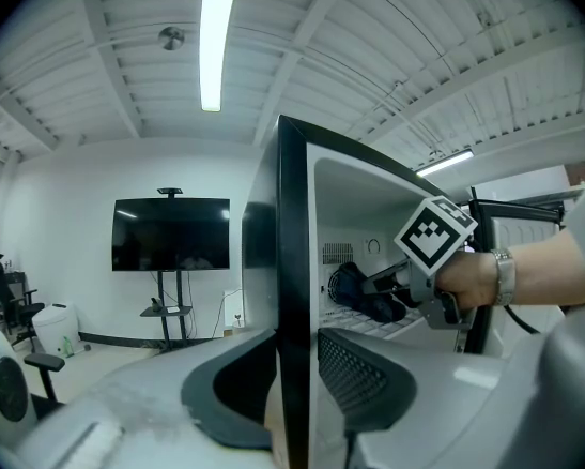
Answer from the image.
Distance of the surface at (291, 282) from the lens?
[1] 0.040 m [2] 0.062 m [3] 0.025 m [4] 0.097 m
[4]
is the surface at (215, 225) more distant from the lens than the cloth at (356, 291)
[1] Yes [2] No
[1]
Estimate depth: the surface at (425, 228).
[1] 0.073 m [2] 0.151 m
[2]
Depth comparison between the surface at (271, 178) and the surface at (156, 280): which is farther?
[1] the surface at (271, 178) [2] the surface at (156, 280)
[2]
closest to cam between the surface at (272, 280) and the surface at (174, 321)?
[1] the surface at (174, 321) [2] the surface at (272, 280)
[2]
